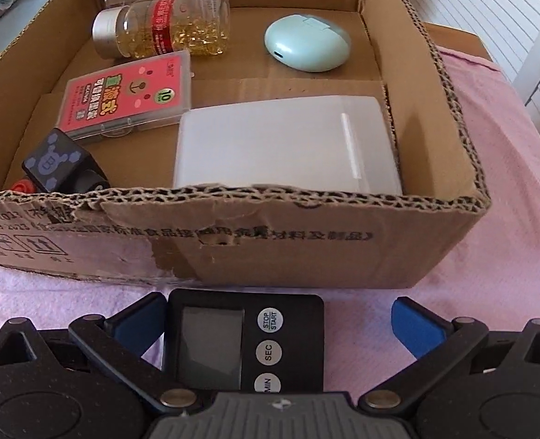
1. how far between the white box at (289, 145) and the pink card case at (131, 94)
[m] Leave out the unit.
0.115
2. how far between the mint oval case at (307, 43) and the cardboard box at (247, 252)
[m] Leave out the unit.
0.149
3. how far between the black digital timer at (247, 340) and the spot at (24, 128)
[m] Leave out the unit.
0.211
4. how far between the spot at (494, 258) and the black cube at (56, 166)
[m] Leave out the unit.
0.232
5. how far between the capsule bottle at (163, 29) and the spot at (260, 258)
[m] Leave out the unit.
0.165
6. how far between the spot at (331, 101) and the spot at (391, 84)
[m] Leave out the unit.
0.075
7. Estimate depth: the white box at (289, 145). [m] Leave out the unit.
0.127
